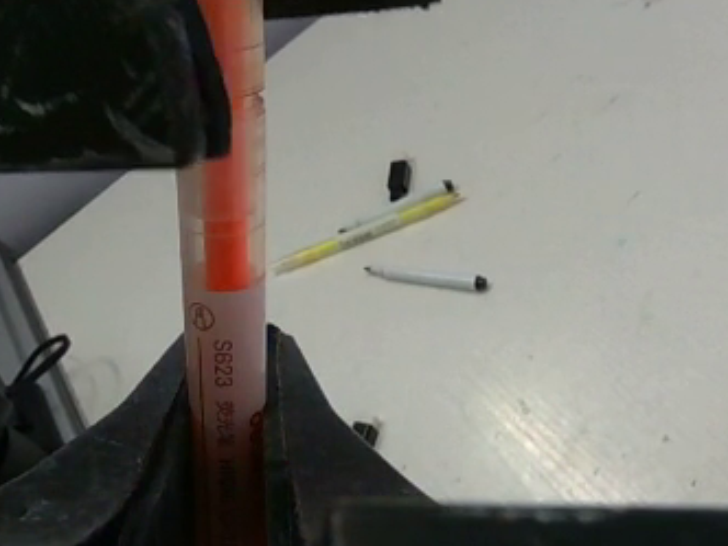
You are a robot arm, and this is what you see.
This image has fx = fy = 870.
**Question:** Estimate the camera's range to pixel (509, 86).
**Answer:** The depth is 65.9 centimetres.

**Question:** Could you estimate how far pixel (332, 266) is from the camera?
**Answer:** 62.4 centimetres from the camera.

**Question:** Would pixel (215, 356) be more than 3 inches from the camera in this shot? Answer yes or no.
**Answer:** Yes.

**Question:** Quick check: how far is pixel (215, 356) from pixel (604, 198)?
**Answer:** Approximately 50.0 centimetres.

